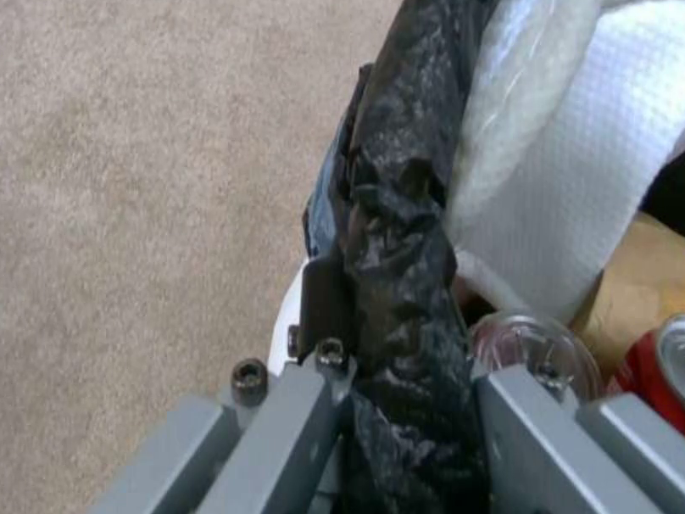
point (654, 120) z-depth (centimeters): 14.7
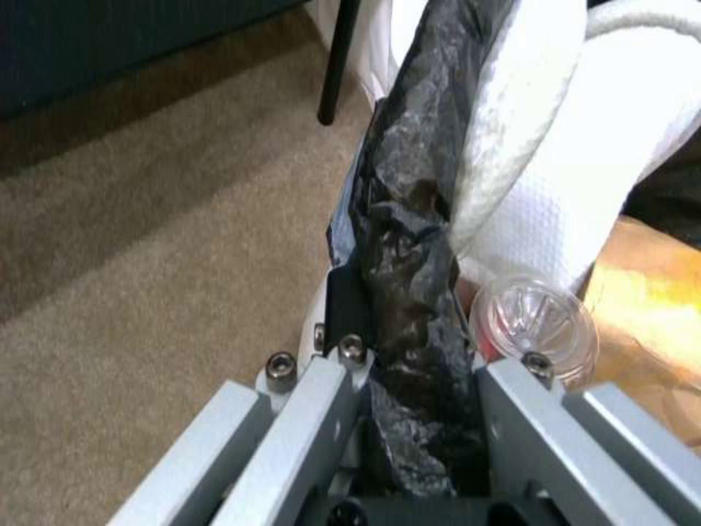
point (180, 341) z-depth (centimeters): 38.1
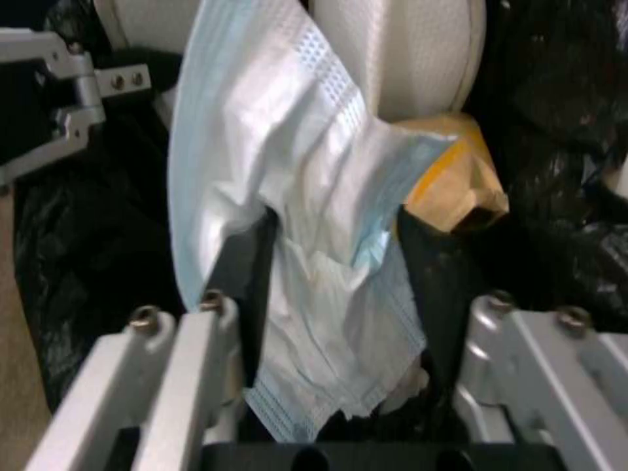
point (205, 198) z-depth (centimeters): 12.2
